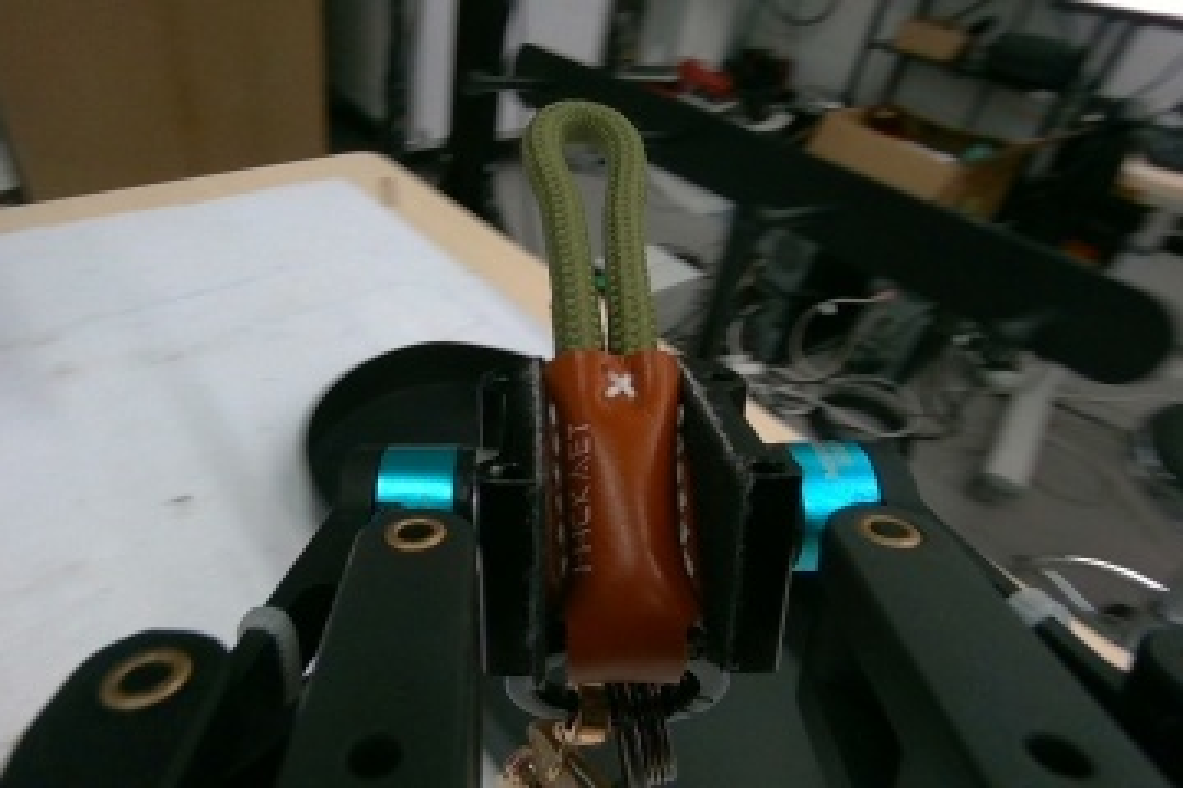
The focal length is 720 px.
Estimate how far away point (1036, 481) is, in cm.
148.7
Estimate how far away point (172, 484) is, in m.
0.33
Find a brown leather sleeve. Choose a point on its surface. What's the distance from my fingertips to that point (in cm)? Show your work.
Where the fingertips would meet: at (588, 448), depth ~ 11.2 cm
Brown leather sleeve: at (626, 582), depth ~ 8.1 cm
Ahead = object depth - fingertip depth = 8.1 - 11.2 = -3.1 cm
Right of the fingertips ~ 0.2 cm
Down from the fingertips ~ 1.3 cm
Straight-line distance = sqrt(ahead**2 + right**2 + down**2) = sqrt((-3.1)**2 + 0.2**2 + 1.3**2) = 3.4 cm
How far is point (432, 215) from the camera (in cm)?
63.6
